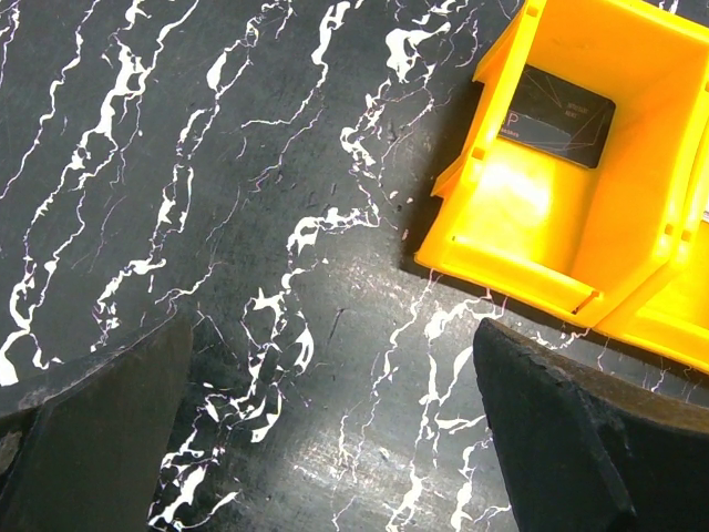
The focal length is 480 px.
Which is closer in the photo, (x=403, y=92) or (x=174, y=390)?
(x=174, y=390)

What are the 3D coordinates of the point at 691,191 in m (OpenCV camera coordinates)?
(0.183, -0.040, 0.264)

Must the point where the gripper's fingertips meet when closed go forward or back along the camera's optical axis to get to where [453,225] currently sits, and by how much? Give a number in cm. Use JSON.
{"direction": "forward", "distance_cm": 12.1}

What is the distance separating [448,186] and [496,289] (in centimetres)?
7.1

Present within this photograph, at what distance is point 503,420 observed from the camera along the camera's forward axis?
0.405 ft

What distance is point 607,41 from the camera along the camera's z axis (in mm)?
295

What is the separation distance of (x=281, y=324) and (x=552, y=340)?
18.4 centimetres

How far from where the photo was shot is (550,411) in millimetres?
97

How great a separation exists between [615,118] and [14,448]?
0.38 meters

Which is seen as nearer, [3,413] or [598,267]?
[3,413]

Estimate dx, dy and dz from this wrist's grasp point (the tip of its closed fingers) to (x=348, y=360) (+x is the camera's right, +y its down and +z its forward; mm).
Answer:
(4, 42, 162)

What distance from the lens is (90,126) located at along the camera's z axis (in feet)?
1.01

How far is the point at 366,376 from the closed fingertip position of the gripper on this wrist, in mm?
171

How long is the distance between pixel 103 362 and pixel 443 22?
335mm

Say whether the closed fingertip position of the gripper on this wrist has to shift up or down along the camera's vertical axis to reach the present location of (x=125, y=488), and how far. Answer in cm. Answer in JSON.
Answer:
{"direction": "down", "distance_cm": 3.0}

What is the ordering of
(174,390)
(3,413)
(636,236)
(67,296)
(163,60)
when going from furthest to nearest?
(163,60) → (67,296) → (636,236) → (174,390) → (3,413)

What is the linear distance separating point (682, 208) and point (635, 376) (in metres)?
0.13

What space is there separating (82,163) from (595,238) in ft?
1.09

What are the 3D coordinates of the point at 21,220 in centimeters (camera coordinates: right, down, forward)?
(-21.3, -2.9, 29.6)

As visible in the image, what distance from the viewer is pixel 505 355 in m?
0.12

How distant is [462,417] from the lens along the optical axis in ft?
1.04

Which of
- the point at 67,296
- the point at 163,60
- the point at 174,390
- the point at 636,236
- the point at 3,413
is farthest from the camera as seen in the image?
the point at 163,60

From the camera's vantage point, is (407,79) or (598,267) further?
(407,79)

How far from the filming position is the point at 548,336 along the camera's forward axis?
0.33m

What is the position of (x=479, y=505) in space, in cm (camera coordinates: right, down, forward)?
(8.1, 15.6, 31.1)

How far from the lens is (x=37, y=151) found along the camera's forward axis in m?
0.30

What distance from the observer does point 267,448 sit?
0.30m
